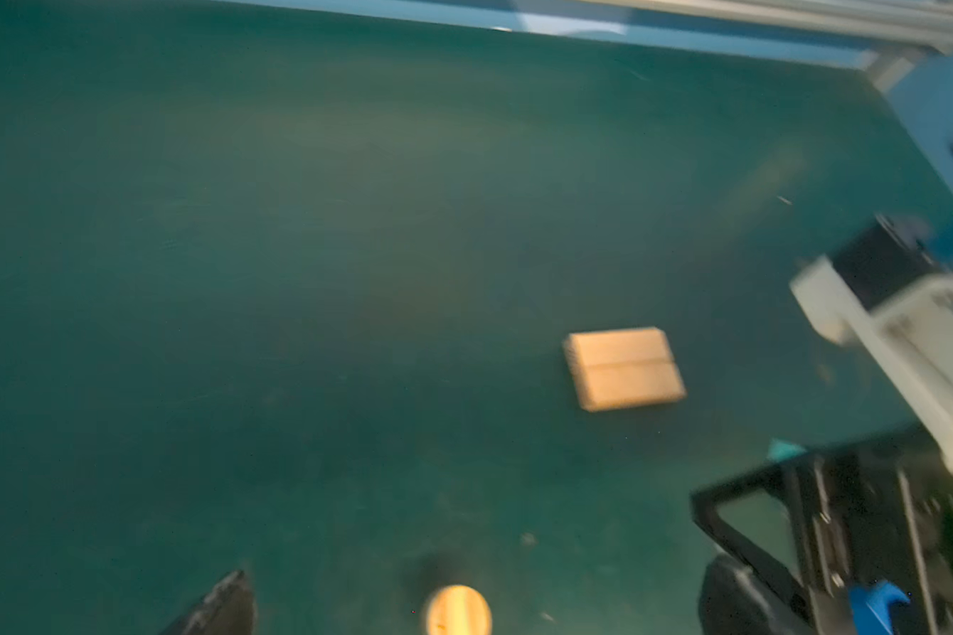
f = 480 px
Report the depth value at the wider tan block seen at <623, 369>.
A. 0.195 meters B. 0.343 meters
B. 0.343 meters
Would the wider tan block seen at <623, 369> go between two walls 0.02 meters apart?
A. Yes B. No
B. No
